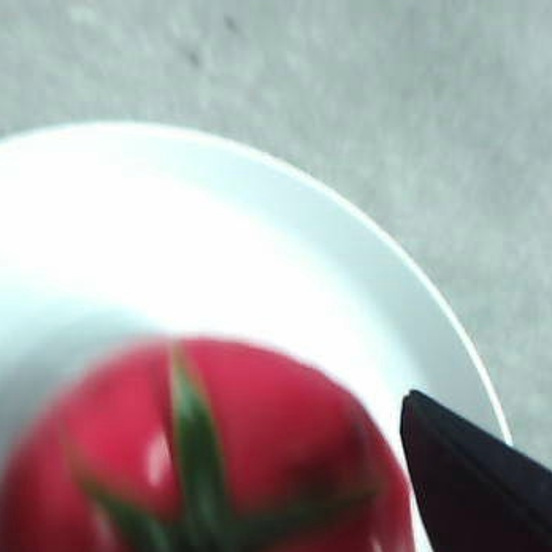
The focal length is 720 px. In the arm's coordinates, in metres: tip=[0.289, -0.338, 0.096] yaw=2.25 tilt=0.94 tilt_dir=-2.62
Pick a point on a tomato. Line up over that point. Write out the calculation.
Tomato: at (203, 487)
Where the gripper would land: (184, 424)
Error right in the image ≈ 0.003 m
Error up in the image ≈ -0.011 m
Image right, in the arm's axes = (cos(yaw), sin(yaw)) = (cos(2.25), sin(2.25)) = (-0.628, 0.778)
Image up, in the arm's axes = (-sin(yaw), cos(yaw)) = (-0.778, -0.628)
Move = error right · image right + error up · image up = 0.003 · (-0.628, 0.778) + (-0.011) · (-0.778, -0.628) = (0.007, 0.009) m
New position = tip + move = (0.289, -0.338) + (0.007, 0.009) = (0.296, -0.329) m
Distance to move = √(0.007² + 0.009²) = 0.011 m
Lined up before the move (within 0.02 m)? 0.011 < 0.02, so yes
